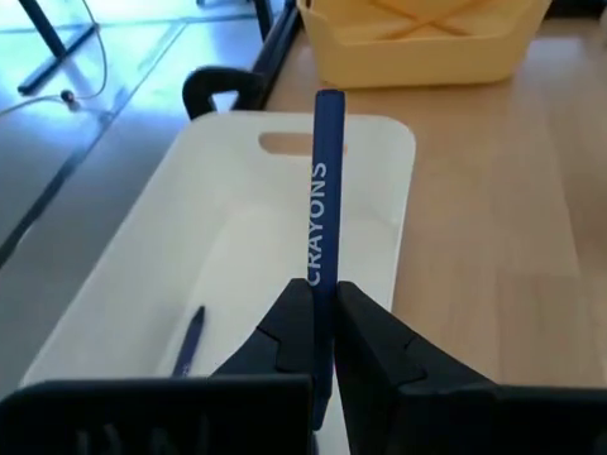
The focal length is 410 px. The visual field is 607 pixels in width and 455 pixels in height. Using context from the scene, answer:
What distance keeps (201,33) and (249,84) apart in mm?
2249

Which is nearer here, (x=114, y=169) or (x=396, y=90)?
(x=396, y=90)

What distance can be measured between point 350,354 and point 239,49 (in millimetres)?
2300

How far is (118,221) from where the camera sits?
1.484 m

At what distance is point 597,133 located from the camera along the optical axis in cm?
31.2

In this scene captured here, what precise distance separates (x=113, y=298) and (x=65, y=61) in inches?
106.25

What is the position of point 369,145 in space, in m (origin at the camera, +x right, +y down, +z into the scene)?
(0.038, -0.047, 0.238)

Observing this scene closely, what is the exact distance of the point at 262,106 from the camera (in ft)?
1.272

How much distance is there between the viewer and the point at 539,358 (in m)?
0.217

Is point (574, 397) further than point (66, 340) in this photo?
No

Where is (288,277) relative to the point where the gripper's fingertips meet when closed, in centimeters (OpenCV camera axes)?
(-1.6, 1.2, 15.5)

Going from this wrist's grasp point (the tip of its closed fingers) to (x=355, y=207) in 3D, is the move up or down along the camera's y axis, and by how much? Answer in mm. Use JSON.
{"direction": "up", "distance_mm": 33}

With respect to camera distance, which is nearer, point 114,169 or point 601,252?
point 601,252

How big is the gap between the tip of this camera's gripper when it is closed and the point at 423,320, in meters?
0.148

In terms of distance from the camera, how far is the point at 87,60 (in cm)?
231.6

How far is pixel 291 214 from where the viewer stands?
29.3cm

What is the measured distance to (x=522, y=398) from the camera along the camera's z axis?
0.115 ft

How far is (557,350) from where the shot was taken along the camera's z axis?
219 millimetres

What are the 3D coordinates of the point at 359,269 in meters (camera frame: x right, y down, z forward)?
(0.035, 0.027, 0.262)

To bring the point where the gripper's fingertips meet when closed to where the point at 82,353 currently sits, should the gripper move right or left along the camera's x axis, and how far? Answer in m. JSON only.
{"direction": "left", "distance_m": 0.110}

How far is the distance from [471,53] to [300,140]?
17.8 cm

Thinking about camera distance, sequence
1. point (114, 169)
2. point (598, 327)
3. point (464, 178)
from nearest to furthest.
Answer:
point (598, 327) < point (464, 178) < point (114, 169)

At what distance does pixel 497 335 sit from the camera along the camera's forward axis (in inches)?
8.97

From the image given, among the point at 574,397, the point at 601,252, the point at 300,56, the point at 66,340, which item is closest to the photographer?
the point at 574,397

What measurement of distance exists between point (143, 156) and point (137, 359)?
1.629 m

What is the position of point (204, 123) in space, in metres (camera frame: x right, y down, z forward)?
(-0.062, -0.065, 0.252)

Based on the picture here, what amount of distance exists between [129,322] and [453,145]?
0.864 feet
